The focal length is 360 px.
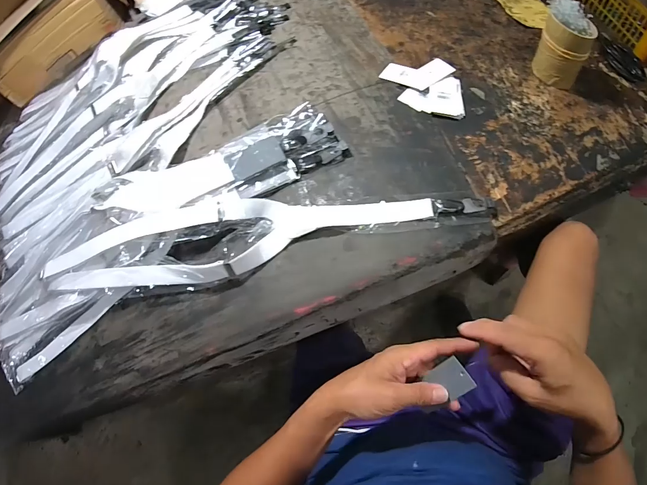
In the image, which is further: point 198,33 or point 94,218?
point 198,33

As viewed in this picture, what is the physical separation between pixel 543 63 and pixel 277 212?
1.630ft

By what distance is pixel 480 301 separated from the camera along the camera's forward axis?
1148 millimetres

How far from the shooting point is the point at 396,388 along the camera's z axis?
31.3 cm

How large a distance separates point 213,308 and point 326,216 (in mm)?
185

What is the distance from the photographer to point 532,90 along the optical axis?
1.589ft

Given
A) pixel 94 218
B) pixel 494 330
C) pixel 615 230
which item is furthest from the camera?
pixel 615 230

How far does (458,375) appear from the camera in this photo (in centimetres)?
31.1

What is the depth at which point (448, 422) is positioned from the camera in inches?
15.58

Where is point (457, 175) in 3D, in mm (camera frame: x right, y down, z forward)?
(178, -92, 453)

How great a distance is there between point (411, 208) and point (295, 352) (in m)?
0.795

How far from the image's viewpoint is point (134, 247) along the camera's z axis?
0.447m

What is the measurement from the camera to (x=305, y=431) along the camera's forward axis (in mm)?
315

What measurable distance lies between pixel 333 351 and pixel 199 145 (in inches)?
32.39

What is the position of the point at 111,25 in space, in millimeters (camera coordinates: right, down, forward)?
(-506, -546, 644)

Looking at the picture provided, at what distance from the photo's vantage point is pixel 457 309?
1171mm

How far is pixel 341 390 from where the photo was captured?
32.6 cm

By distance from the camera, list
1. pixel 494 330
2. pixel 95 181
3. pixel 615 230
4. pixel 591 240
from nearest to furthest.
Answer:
pixel 494 330 → pixel 591 240 → pixel 95 181 → pixel 615 230

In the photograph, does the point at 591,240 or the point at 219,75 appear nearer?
the point at 591,240

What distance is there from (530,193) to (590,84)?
0.324 meters

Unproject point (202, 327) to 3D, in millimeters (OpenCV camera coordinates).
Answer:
(-156, 108, 434)

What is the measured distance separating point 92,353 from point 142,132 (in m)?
0.364

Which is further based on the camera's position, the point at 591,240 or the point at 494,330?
the point at 591,240
